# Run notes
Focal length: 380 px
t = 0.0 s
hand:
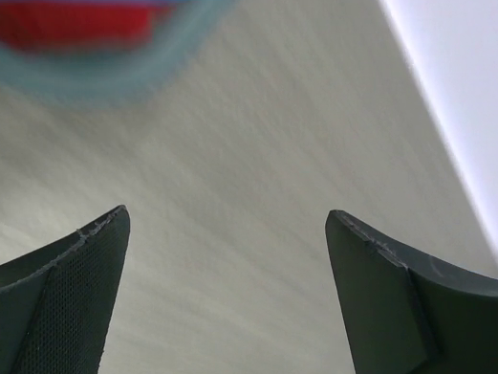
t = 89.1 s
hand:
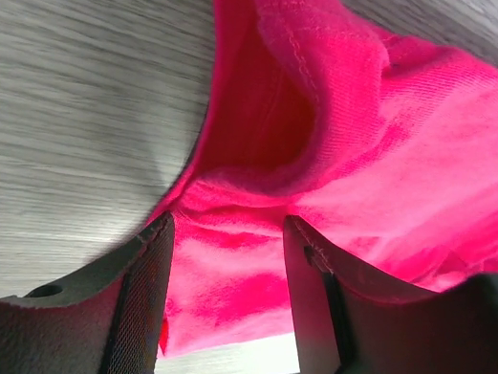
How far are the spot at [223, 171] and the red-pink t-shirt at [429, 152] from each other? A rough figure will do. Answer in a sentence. The distance is about 8 cm.
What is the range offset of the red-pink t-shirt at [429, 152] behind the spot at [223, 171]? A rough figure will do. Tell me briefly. Around 2 cm deeper.
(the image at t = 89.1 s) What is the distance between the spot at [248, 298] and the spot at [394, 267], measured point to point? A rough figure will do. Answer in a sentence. The distance is about 10 cm.
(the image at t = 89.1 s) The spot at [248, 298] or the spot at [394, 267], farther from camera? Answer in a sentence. It would be the spot at [394, 267].
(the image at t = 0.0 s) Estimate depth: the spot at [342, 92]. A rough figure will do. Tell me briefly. Estimated at 40 cm.
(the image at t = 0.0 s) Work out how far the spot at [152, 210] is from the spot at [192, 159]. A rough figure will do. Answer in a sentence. My estimate is 5 cm.
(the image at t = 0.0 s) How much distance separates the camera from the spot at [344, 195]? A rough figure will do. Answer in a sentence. I'd say 43 cm.
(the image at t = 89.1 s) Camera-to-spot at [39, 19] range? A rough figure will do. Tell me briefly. Estimated at 8 cm.
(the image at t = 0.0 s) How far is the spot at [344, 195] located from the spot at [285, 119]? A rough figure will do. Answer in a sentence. It's about 13 cm.
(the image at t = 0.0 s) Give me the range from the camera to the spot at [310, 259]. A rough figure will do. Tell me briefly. 41 cm, roughly.
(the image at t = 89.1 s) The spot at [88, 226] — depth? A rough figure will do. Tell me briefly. Close to 14 cm.
